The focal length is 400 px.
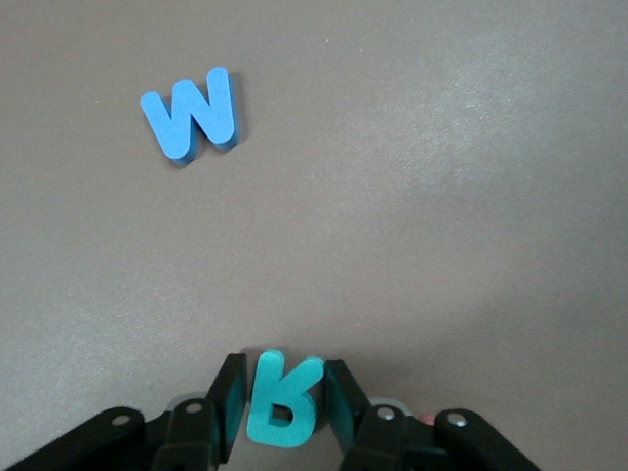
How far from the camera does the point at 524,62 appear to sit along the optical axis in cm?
15.7

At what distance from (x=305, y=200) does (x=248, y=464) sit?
0.105m

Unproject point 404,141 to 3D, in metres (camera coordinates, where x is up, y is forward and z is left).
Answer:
(0.037, 0.158, -0.036)

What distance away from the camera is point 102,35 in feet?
0.571

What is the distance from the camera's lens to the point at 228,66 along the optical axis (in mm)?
168

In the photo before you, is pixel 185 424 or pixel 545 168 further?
pixel 545 168

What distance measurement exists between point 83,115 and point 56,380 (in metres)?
0.113

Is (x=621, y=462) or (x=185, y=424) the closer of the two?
(x=185, y=424)

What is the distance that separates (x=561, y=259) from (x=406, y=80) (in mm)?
91

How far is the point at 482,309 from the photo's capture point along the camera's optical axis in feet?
0.491

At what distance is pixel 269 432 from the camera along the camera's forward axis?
144 mm

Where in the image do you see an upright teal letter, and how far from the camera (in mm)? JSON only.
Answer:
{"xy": [281, 401], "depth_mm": 145}

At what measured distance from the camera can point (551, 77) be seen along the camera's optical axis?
155 mm

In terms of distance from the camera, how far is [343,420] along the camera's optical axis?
0.120 metres

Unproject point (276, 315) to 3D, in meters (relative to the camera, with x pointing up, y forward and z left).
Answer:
(-0.032, 0.156, 0.015)

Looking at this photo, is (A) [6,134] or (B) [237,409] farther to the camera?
(A) [6,134]

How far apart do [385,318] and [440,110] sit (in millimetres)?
85

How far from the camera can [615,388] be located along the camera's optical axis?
0.470ft
